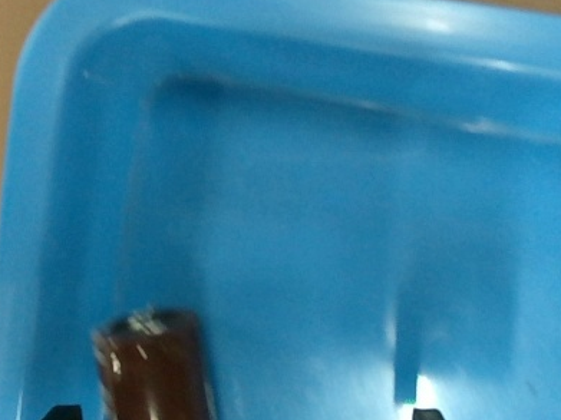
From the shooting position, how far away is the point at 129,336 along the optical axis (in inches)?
5.94

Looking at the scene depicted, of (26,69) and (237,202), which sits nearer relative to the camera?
(26,69)

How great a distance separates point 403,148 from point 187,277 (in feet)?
0.245

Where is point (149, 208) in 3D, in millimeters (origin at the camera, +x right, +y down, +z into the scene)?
(-40, 0, 170)

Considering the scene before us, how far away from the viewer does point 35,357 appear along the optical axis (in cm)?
14.9

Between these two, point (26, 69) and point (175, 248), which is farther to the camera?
point (175, 248)

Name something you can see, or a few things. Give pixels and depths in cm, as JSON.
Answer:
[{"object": "brown capacitor", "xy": [157, 404], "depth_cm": 15.1}]

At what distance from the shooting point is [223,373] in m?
0.170

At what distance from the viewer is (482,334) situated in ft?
0.518

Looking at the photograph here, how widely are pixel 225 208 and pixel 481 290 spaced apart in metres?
0.078

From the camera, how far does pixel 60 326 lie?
0.157m

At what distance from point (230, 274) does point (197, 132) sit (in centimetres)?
4.3

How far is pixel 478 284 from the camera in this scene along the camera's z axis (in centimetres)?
15.7

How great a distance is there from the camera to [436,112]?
0.153 meters

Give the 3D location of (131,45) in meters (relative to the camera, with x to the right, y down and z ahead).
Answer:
(-0.038, -0.042, 0.143)

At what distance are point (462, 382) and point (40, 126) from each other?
0.445 feet

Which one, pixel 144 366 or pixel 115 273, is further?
pixel 115 273

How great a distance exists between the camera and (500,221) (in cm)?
15.5
